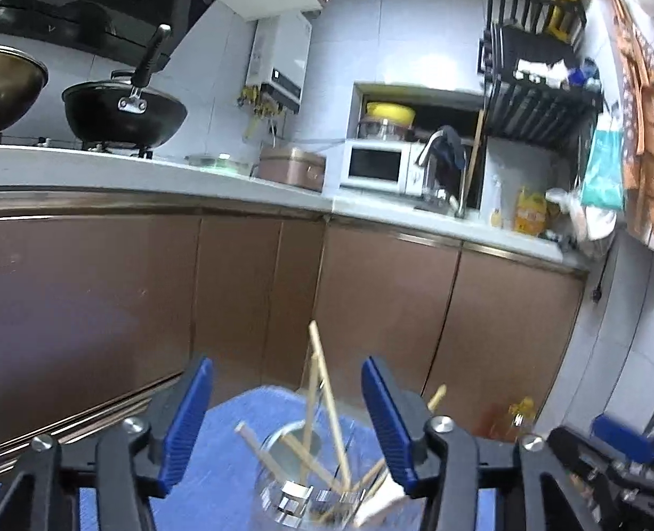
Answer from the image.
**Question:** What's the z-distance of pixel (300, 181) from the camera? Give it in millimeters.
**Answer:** 1379 millimeters

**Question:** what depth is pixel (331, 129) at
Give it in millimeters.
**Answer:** 1607 millimeters

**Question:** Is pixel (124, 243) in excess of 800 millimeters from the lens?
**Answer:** No

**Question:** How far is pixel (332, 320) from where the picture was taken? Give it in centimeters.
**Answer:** 112.2 centimeters

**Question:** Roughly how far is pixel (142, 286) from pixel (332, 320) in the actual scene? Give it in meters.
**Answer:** 0.762 meters

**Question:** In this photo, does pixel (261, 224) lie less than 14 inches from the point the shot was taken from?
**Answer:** No

